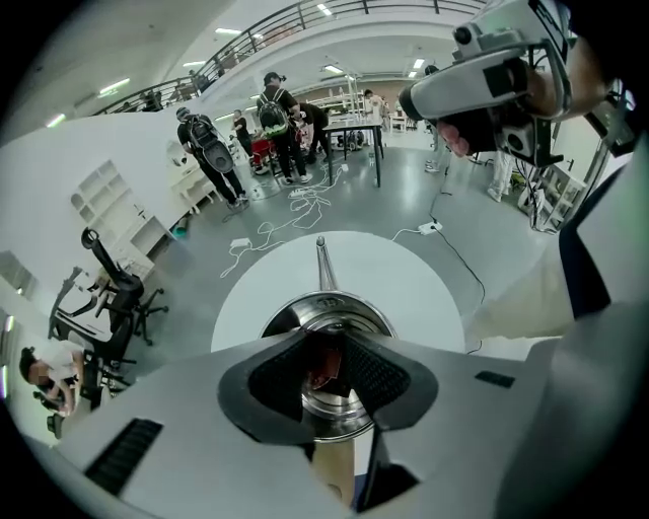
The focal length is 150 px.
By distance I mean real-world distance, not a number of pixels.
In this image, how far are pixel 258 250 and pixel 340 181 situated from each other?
1752mm

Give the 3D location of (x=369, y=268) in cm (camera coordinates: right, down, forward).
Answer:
(11.2, 2.9, 37.4)

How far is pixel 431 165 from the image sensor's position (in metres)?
2.193

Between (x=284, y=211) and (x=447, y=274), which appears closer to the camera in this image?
(x=447, y=274)

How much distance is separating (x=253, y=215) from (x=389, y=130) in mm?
4981

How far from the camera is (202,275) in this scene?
5.568 ft

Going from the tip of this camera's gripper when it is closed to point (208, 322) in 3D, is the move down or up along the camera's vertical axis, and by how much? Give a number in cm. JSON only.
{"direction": "down", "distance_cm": 61.6}

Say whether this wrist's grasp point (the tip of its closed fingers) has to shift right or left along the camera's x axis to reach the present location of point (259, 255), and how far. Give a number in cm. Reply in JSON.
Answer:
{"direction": "left", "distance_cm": 76.7}

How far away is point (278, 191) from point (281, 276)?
2.805 meters

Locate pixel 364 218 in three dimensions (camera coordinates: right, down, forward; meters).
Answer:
(0.468, -0.448, 1.749)

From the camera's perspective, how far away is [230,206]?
2.705 m

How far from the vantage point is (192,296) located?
150.6cm

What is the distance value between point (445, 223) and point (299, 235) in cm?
169.2

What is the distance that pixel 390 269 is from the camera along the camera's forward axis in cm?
36.1

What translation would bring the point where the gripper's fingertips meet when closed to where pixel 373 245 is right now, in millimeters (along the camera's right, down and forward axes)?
(129, -83, 308)

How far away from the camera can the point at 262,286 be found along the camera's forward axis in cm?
38.9

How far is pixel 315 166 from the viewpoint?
3.178 meters

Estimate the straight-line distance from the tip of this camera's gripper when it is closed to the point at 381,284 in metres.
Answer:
0.260

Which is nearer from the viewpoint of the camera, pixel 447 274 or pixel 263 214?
pixel 447 274

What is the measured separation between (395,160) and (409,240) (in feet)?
7.747

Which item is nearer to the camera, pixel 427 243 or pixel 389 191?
pixel 427 243

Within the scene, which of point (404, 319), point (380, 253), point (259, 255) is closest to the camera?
point (404, 319)

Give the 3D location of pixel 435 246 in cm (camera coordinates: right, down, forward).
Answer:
(106.2, -9.2, 128.8)

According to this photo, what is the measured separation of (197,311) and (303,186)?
251.9cm

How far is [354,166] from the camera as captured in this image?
2818 mm

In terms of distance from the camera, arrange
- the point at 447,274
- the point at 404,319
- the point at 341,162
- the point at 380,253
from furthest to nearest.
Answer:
1. the point at 341,162
2. the point at 447,274
3. the point at 380,253
4. the point at 404,319

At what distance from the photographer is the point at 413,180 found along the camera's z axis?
6.906 feet
